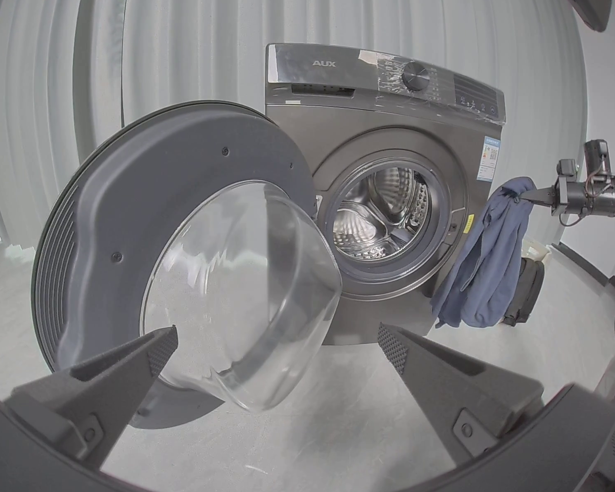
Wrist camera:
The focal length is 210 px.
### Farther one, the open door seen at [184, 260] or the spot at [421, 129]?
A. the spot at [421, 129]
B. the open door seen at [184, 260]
A. the spot at [421, 129]

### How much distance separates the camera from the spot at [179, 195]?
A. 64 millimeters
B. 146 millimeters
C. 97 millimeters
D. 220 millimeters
B. 146 millimeters

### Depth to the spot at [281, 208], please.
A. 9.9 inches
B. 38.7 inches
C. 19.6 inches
A. 9.9 inches

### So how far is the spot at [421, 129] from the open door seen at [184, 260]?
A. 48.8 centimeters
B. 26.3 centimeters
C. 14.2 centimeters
A. 48.8 centimeters

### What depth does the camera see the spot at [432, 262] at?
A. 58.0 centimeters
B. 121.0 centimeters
A. 58.0 centimeters

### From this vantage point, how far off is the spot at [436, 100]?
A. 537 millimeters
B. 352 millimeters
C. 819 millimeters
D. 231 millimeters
B. 352 millimeters

